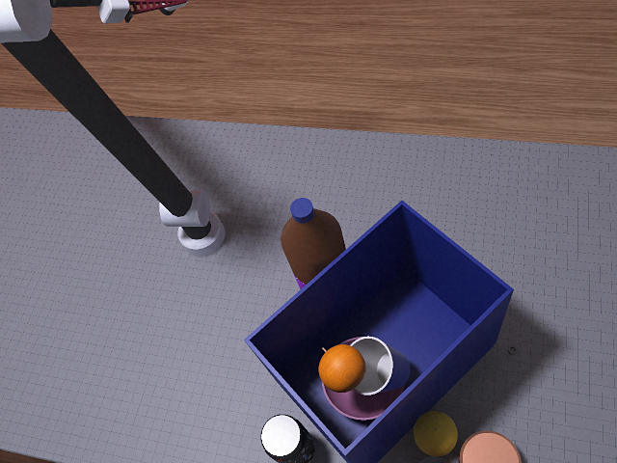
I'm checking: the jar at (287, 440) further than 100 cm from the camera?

No.

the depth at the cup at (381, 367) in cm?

Approximately 93.2 cm.

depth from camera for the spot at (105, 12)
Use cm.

Approximately 94.4 cm.

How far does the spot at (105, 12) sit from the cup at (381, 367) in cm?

Approximately 71.1 cm.

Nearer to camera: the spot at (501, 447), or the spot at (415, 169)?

The spot at (501, 447).

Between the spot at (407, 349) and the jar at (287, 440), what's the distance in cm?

Approximately 25.9 cm.

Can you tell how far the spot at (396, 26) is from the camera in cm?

Approximately 227.5 cm.

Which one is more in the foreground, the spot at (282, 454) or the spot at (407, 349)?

The spot at (282, 454).

